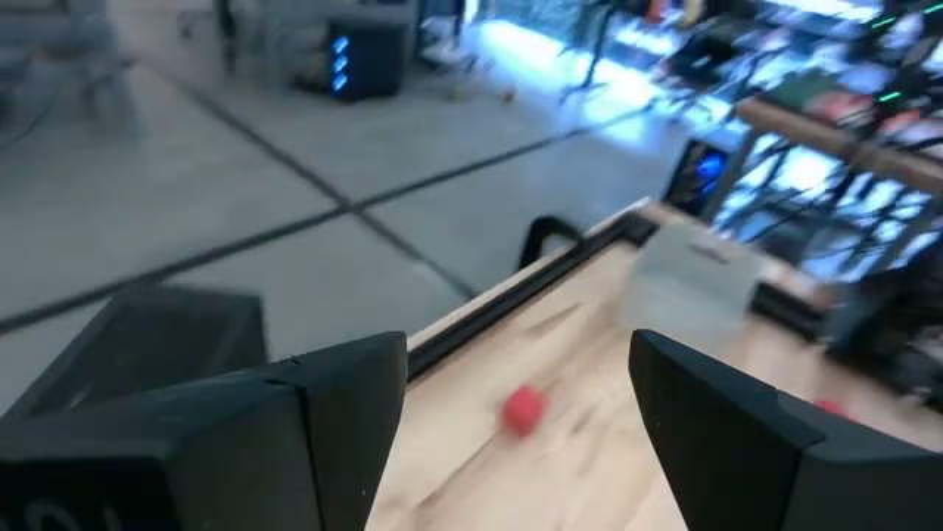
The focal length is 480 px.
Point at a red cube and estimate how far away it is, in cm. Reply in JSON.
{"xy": [520, 410], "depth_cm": 44.3}
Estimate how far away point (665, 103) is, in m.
4.378
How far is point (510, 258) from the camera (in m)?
2.226
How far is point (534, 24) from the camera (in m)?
4.867
